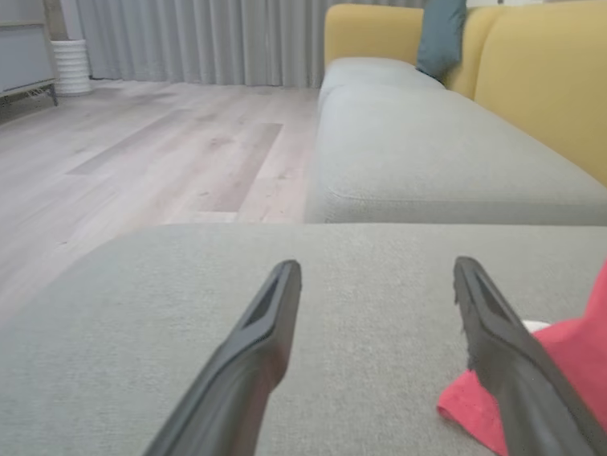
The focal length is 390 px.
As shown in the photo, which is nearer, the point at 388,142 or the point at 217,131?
the point at 388,142

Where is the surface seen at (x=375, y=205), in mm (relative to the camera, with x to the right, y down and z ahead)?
(117, -37, 627)

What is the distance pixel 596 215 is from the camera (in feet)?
1.98

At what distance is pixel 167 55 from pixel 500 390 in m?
4.16

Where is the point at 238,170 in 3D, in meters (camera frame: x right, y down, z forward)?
(-0.269, -0.246, 1.748)

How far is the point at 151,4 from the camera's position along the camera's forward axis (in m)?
3.56

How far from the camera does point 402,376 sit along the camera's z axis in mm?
250

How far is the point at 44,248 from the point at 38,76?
2003mm

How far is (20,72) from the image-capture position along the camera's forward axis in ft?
8.30

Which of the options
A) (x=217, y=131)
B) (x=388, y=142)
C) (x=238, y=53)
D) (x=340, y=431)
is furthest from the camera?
(x=238, y=53)

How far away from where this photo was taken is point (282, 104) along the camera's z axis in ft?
9.85

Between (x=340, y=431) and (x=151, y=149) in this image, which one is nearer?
(x=340, y=431)

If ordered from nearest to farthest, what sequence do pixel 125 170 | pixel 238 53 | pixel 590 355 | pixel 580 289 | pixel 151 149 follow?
1. pixel 590 355
2. pixel 580 289
3. pixel 125 170
4. pixel 151 149
5. pixel 238 53

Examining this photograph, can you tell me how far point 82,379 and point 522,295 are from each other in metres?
0.34

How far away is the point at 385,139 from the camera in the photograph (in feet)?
2.65

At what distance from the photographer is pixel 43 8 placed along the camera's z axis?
9.779ft

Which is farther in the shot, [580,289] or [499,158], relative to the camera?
[499,158]

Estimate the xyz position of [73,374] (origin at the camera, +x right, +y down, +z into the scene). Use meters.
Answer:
(-0.153, 0.099, 0.286)

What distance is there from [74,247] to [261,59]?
2.95 metres

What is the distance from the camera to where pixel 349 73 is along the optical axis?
6.141ft

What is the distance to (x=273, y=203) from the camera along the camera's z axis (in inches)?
56.41

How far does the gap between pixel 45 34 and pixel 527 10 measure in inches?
111.21

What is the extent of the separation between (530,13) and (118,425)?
4.791ft
